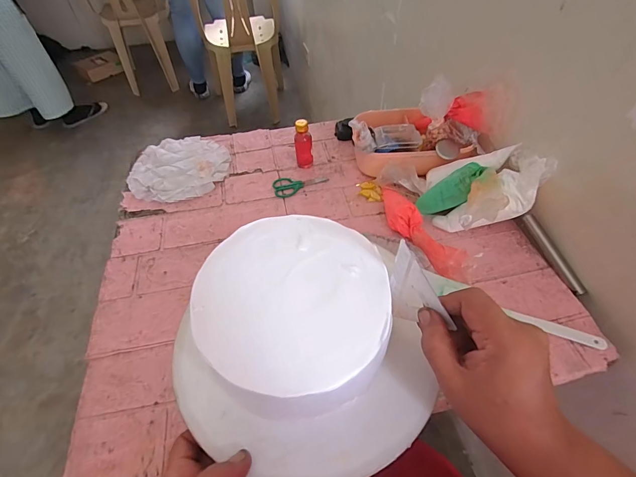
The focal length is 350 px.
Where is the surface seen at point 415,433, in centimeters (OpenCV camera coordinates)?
(7.4, 14.9, 26.7)

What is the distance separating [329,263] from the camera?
273mm

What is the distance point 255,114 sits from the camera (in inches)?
77.93

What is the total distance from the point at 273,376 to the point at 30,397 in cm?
118.2

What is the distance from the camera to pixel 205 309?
0.831ft

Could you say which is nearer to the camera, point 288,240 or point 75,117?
point 288,240

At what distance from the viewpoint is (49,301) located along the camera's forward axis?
1.243 metres

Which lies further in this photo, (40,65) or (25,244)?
(40,65)

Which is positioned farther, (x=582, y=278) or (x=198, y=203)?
(x=198, y=203)

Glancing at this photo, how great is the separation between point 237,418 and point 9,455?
3.582 ft

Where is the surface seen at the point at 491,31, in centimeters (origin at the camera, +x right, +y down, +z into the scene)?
(26.5, -31.7, 53.3)

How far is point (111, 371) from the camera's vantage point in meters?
0.410

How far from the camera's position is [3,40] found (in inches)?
62.31

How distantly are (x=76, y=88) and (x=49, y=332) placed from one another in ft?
6.023

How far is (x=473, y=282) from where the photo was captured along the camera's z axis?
0.476 meters

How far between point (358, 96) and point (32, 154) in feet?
5.659

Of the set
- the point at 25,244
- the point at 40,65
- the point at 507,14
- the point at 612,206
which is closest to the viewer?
the point at 612,206

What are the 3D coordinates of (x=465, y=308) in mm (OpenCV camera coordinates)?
(100, 48, 237)

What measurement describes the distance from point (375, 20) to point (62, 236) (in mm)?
1452

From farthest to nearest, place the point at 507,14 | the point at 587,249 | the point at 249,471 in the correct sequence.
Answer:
the point at 507,14, the point at 587,249, the point at 249,471

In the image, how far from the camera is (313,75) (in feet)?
5.808

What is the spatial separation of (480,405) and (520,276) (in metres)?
0.317

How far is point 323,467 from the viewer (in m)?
0.255
